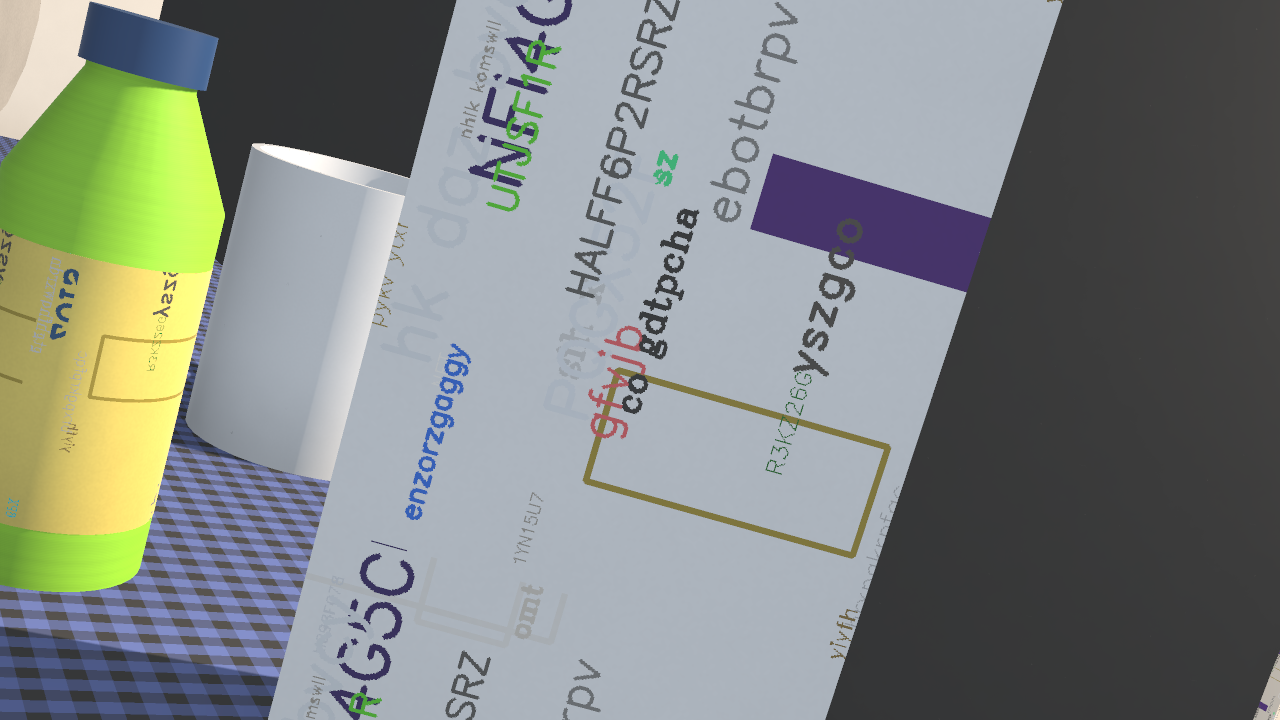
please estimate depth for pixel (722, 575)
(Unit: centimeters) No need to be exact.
16 cm
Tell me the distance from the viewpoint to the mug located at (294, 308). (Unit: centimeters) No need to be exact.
47 cm
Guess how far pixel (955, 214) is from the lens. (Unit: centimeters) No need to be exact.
16 cm
